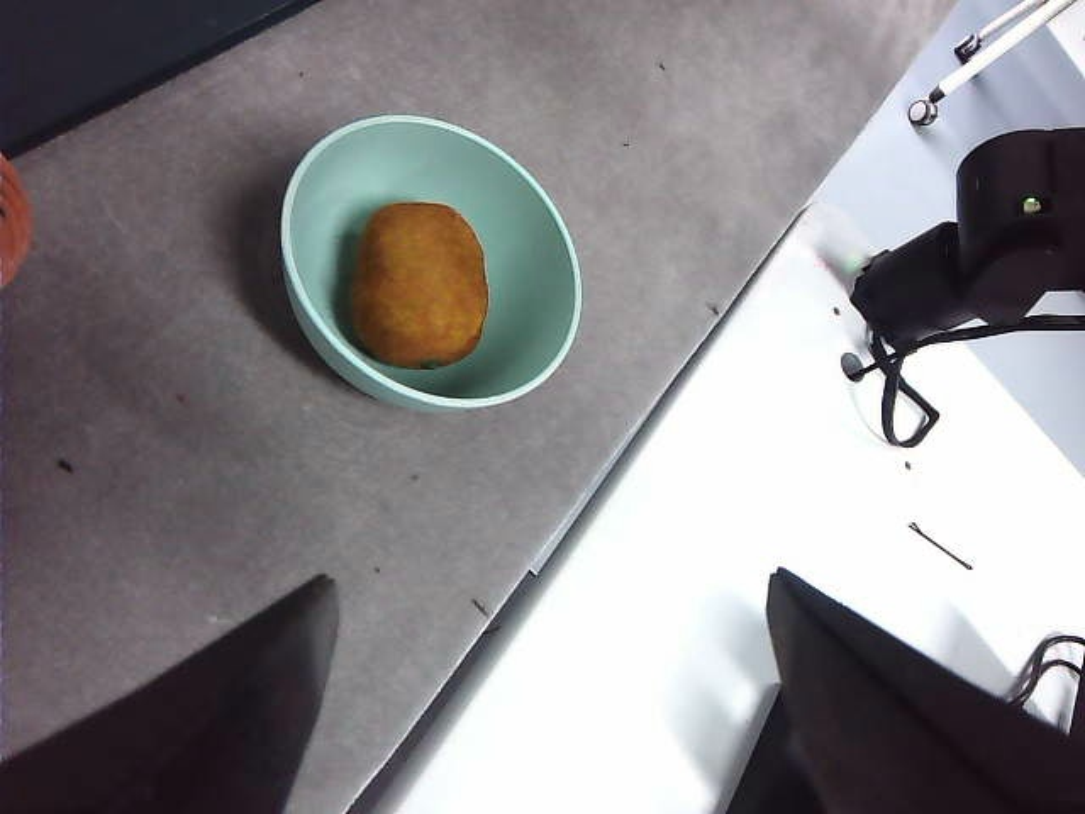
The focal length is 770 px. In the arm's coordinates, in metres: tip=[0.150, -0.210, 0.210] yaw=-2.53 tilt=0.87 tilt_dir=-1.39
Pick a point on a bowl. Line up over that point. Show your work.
Bowl: pixel (385, 160)
Spot straight below the gripper: (326, 680)
Offset right in the image ≈ -0.008 m (as if seen from straight overhead; perspective puts the point's pixel right of the landing spot)
Offset up in the image ≈ 0.198 m
Image right, in the arm's axes = (cos(yaw), sin(yaw)) = (cos(-2.53), sin(-2.53)) = (-0.819, -0.574)
Image up, in the arm's axes = (-sin(yaw), cos(yaw)) = (0.574, -0.819)
Move = offset right * image right + offset up * image up = -0.008 * (-0.819, -0.574) + 0.198 * (0.574, -0.819) = (0.120, -0.158) m
Goal = tip + move = (0.150, -0.210) + (0.120, -0.158) = (0.270, -0.368) m
Distance to move = sqrt(0.120^2 + (-0.158)^2) = 0.198 m
Lined up before moving (within 0.02 m)? 0.198 >= 0.02, so no
